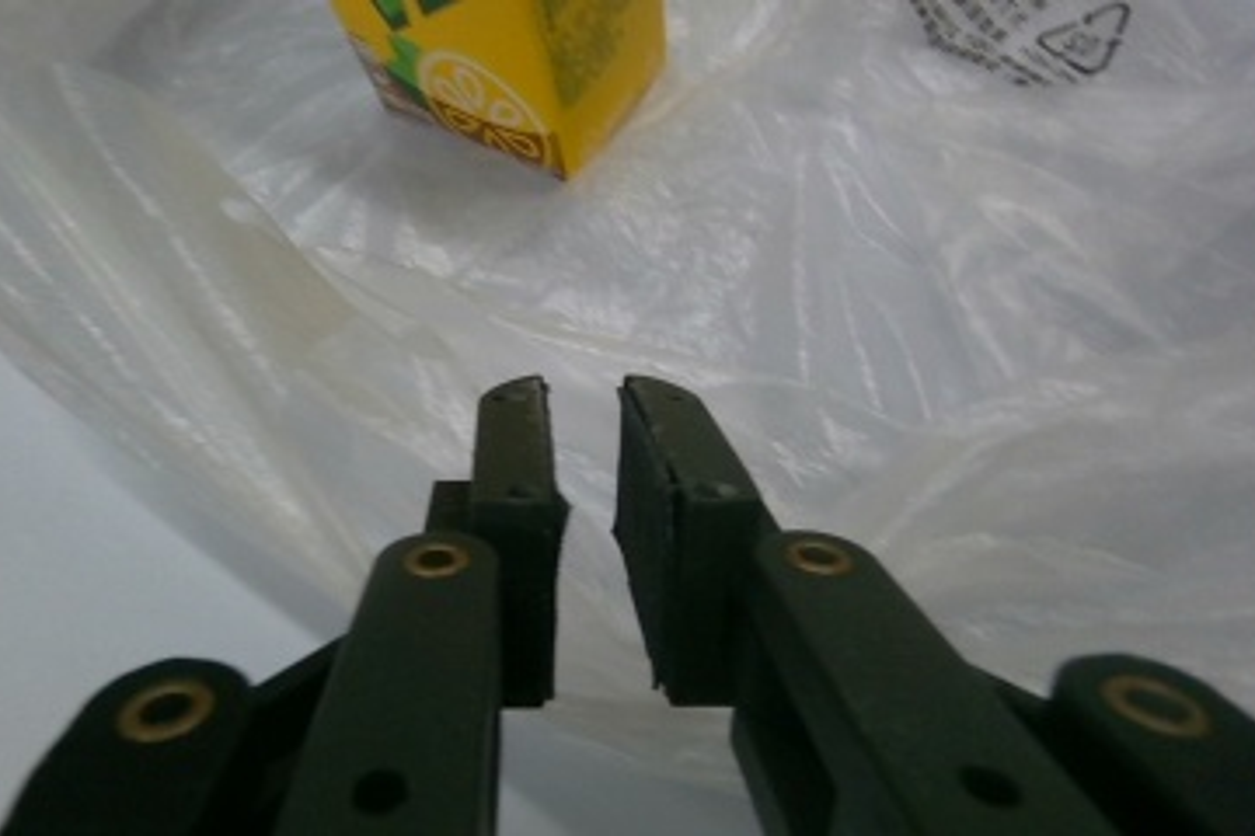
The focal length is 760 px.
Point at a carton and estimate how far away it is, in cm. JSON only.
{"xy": [510, 71], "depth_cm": 15.2}
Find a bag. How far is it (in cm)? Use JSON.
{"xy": [932, 350], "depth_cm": 14.3}
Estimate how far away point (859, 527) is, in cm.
13.2
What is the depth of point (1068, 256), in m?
0.14
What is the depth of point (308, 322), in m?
0.18
